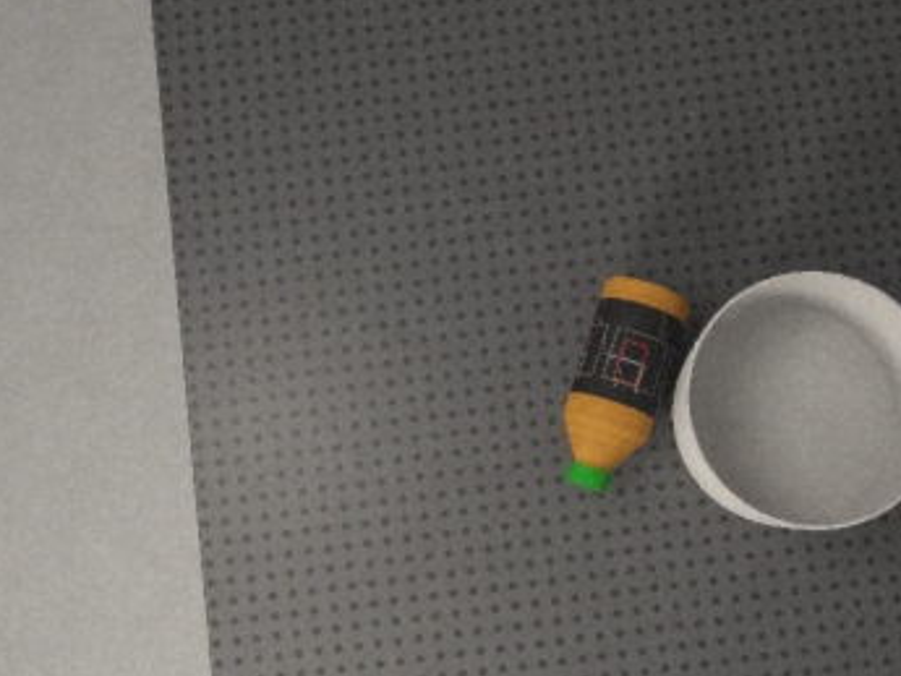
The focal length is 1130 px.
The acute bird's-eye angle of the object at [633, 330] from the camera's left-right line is 71 deg.
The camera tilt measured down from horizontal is 79 deg.
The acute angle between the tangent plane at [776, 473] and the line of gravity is 90 deg.
